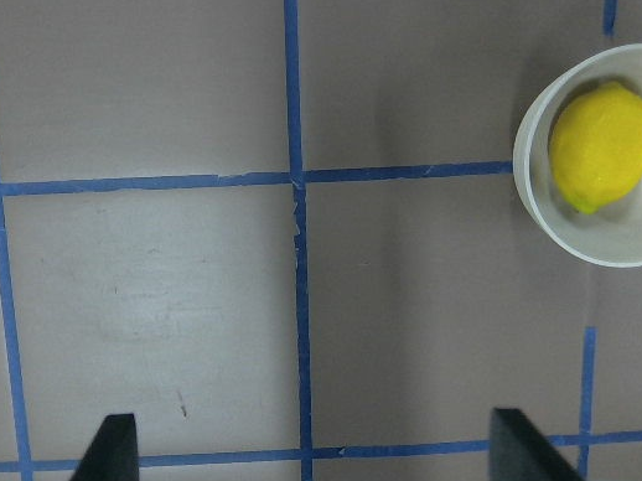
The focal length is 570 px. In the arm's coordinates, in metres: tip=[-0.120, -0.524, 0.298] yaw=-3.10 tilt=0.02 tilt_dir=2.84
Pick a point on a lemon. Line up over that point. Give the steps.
Lemon: pixel (601, 145)
Where the gripper would land: (275, 242)
Error right in the picture: about 0.225 m
Error up in the picture: about 0.073 m
Picture right, in the arm's axes = (cos(yaw), sin(yaw)) = (cos(-3.10), sin(-3.10)) = (-0.999, -0.042)
Picture up, in the arm's axes = (-sin(yaw), cos(yaw)) = (0.042, -0.999)
Move = error right * picture right + error up * picture up = 0.225 * (-0.999, -0.042) + 0.073 * (0.042, -0.999) = (-0.222, -0.082) m
Target = tip + move = (-0.120, -0.524) + (-0.222, -0.082) = (-0.342, -0.606) m
Length of the move = sqrt((-0.222)^2 + (-0.082)^2) = 0.237 m
Lined up already (within 0.02 m)? 0.237 >= 0.02, so no
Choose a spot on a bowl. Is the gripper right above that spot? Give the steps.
Bowl: pixel (617, 236)
Where the gripper would land: (275, 242)
Error right in the picture: about 0.255 m
Error up in the picture: about 0.004 m
Picture right, in the arm's axes = (cos(yaw), sin(yaw)) = (cos(-3.10), sin(-3.10)) = (-0.999, -0.042)
Picture up, in the arm's axes = (-sin(yaw), cos(yaw)) = (0.042, -0.999)
Move = error right * picture right + error up * picture up = 0.255 * (-0.999, -0.042) + 0.004 * (0.042, -0.999) = (-0.255, -0.015) m
Target = tip + move = (-0.120, -0.524) + (-0.255, -0.015) = (-0.375, -0.539) m
Length of the move = sqrt((-0.255)^2 + (-0.015)^2) = 0.255 m
Lined up (within 0.02 m)? 0.255 >= 0.02, so no
